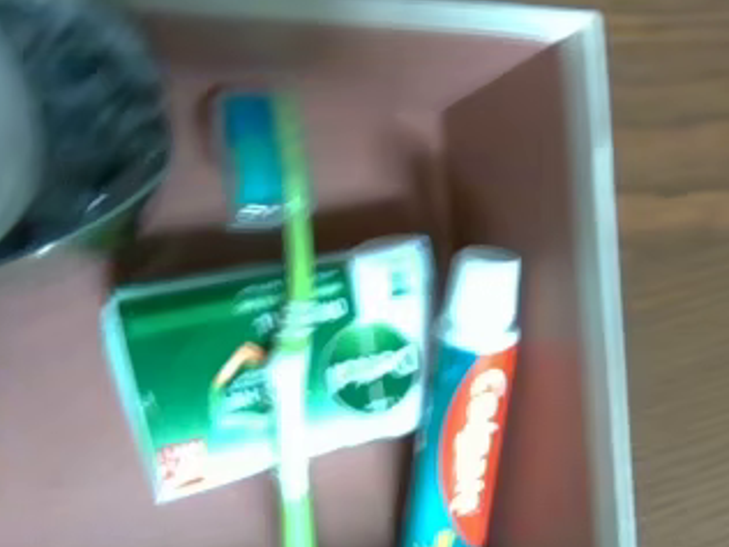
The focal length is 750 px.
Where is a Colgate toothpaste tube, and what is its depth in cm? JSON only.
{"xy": [457, 446], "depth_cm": 21.5}
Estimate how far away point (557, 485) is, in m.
0.196
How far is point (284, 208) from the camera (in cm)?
19.4
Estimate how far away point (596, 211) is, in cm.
16.7
